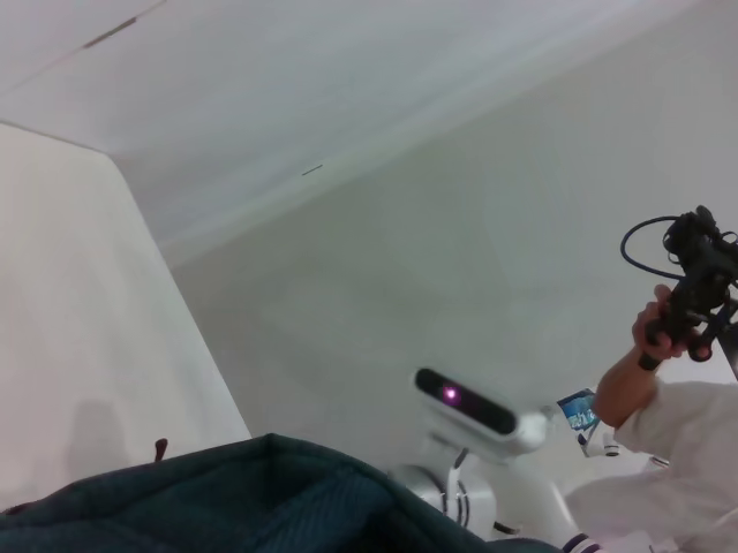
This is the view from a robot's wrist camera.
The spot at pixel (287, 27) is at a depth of 64 cm.
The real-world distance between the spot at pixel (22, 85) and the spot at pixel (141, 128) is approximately 19 cm.
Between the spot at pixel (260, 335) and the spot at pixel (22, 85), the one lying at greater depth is the spot at pixel (260, 335).
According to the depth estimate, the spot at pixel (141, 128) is 73 cm from the camera.
